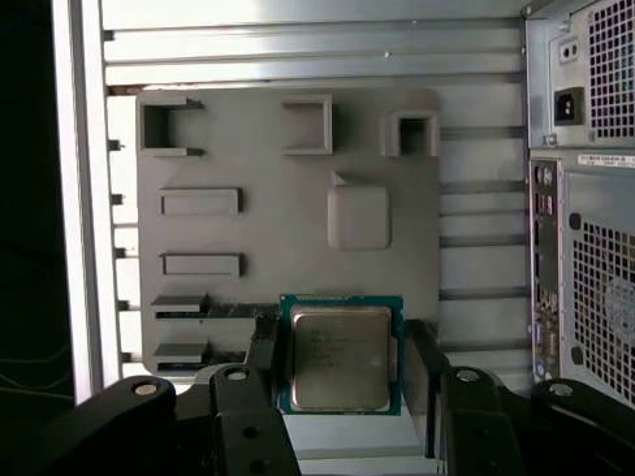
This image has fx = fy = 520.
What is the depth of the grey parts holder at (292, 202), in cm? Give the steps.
True size ≈ 21.8 cm
Edge pixels: (138, 232), (438, 228)
Size in pixels = √((438 − 138)² + (232 − 228)²) = 300 px
Depth = focal length × true size / size in pixels = 520 × 21.8 / 300 = 37.8 cm
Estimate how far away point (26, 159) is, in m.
1.194
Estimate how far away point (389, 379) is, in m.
0.155
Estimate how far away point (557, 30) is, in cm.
34.3
